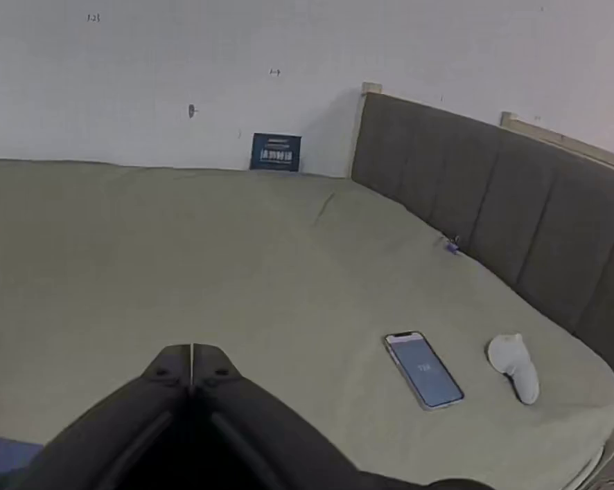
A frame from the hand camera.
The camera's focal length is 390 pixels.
Tell me the distance from the camera to the headboard at (538, 214). (Unit: centimeters) Use a full sentence. -> The headboard at (538, 214) sits 70.2 cm from the camera.
distance from camera to the phone at (423, 369), in centimeters? Use a full sentence. -> From where the picture was taken, the phone at (423, 369) is about 55.1 cm away.
hey which is further back, the spot at pixel (50, 432) or the spot at pixel (53, 171)
Use a full sentence. -> Looking at the spot at pixel (50, 432) and the spot at pixel (53, 171), the one further back is the spot at pixel (53, 171).
in the picture how much farther away the spot at pixel (515, 228) is than the spot at pixel (295, 354)
(Unit: centimeters) Use a full sentence. -> The front-to-back separation from the spot at pixel (295, 354) back to the spot at pixel (515, 228) is 21.8 cm.
Looking at this photo, is the spot at pixel (404, 153) or the spot at pixel (299, 334) farther from where the picture was taken? Use a full sentence. -> For the spot at pixel (404, 153) versus the spot at pixel (299, 334), the deeper object is the spot at pixel (404, 153).
Is the spot at pixel (124, 304) at less than 30 cm from the camera? (Y/N) -> N
From the spot at pixel (295, 354), how far is the headboard at (538, 214), in centimeters? Use a full sentence. -> The direct distance between the spot at pixel (295, 354) and the headboard at (538, 214) works out to 53.0 cm.
How long would a straight line from the spot at pixel (124, 304) to the phone at (423, 369) be, in centimeters? Use a full sentence. -> Going straight from the spot at pixel (124, 304) to the phone at (423, 369) covers 44.1 cm.
